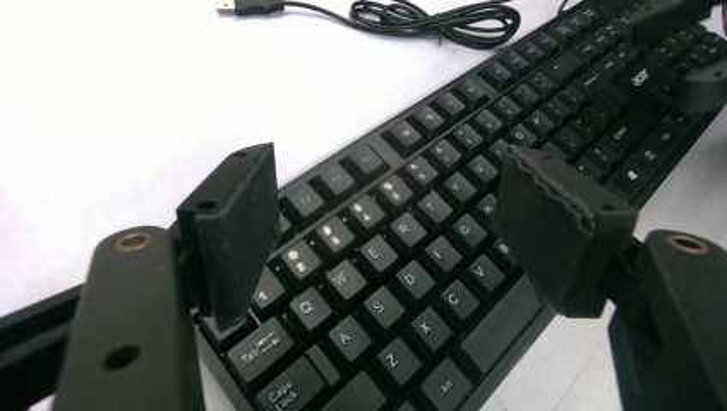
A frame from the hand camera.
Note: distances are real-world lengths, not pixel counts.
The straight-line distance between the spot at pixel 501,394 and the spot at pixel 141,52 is 27.6 cm.
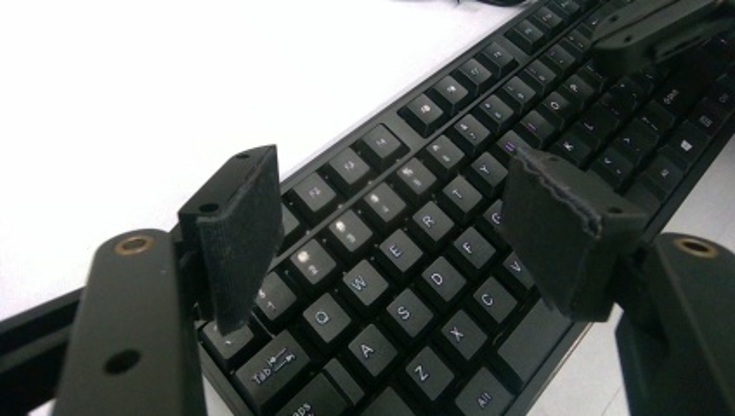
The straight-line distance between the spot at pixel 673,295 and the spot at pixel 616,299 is 1.6 cm.
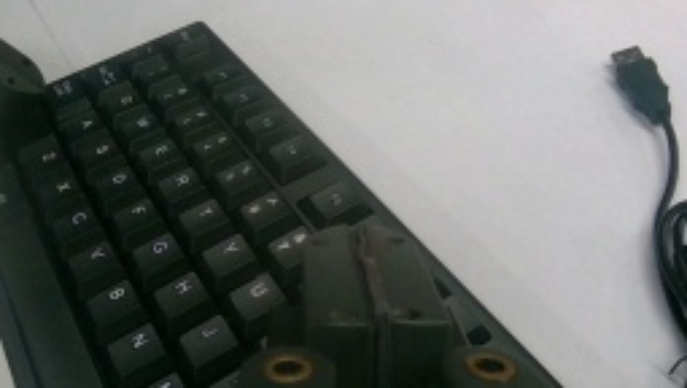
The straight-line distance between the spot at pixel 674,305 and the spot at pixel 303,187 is 12.8 cm.
